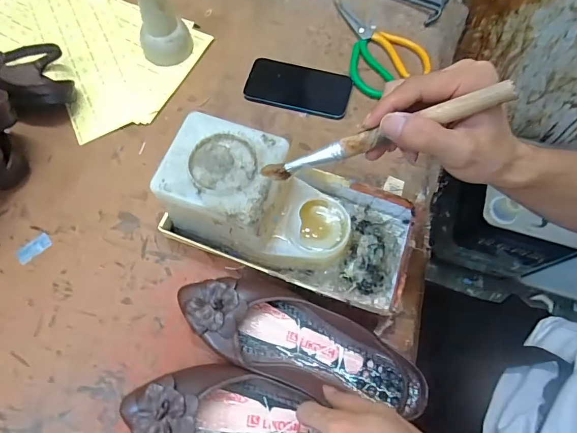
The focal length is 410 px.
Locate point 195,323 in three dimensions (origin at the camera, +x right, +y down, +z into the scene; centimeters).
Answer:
(-9.6, 11.1, 42.4)

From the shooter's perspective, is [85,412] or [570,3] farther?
[570,3]

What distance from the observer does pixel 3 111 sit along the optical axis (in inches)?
18.53

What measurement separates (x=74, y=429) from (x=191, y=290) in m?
0.181

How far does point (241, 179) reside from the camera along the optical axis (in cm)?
39.6

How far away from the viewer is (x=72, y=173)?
1.776 ft

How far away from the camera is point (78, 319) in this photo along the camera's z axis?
46.4cm

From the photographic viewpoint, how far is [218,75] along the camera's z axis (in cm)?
59.1

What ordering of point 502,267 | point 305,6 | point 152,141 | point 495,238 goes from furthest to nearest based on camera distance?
point 502,267, point 495,238, point 305,6, point 152,141

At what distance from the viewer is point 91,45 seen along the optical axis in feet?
1.980

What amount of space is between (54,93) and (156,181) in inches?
9.70

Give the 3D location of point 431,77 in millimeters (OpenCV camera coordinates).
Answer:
(100, -97, 284)

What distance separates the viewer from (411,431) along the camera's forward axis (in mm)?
326

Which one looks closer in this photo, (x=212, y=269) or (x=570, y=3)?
(x=212, y=269)

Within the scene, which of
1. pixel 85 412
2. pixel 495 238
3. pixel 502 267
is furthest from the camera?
pixel 502 267

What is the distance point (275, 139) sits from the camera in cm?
41.0

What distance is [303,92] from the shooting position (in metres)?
0.572

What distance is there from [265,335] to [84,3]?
22.65 inches

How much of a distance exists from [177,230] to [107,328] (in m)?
0.133

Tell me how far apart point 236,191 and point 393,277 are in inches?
8.34

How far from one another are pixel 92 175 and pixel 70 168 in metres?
0.035

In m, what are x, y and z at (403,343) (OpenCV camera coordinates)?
(0.127, 0.141, 0.451)

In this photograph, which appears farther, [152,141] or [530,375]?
[152,141]
